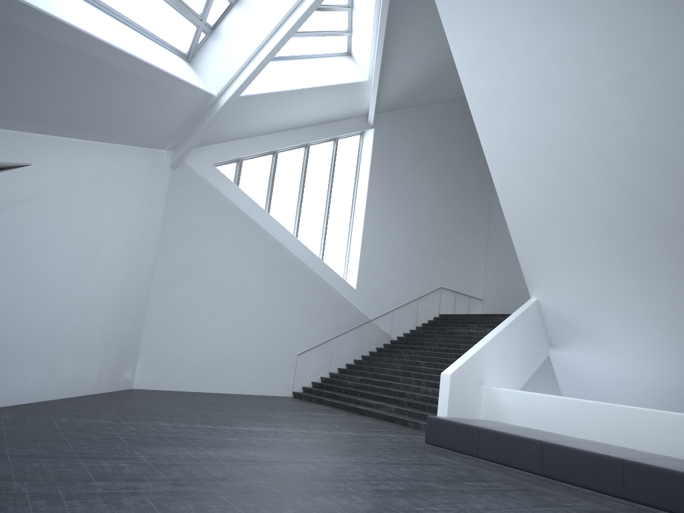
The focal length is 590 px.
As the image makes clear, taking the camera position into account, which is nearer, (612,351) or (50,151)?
(50,151)

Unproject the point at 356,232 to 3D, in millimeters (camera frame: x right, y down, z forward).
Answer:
(506, -835, 20852)

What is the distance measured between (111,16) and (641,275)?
38.9 feet

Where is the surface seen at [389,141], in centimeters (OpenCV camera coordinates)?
(177, -427, 2194)

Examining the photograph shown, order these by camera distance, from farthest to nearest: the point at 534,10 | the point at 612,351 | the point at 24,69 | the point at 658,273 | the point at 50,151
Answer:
the point at 612,351, the point at 658,273, the point at 534,10, the point at 50,151, the point at 24,69

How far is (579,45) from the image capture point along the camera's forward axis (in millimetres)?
10336

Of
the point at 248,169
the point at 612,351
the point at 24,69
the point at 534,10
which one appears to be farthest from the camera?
the point at 248,169

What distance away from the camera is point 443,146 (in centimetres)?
2457

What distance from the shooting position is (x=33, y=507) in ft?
13.9

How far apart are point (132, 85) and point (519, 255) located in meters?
11.0

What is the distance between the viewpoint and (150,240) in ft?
47.0

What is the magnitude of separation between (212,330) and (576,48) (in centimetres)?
1101

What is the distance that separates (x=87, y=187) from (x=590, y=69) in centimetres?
924

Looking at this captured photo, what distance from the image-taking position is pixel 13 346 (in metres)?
8.93

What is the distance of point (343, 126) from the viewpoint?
65.9 ft

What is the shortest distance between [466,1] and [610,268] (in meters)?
6.86

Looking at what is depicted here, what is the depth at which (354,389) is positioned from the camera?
54.9ft

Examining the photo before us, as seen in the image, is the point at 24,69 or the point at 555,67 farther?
the point at 555,67

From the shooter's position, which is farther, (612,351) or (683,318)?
(612,351)

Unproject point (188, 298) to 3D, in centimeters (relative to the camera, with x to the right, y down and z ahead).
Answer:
(-402, 109, 1547)

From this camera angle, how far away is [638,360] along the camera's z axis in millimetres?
15470

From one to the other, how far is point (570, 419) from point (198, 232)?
1005 centimetres

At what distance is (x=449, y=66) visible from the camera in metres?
21.3
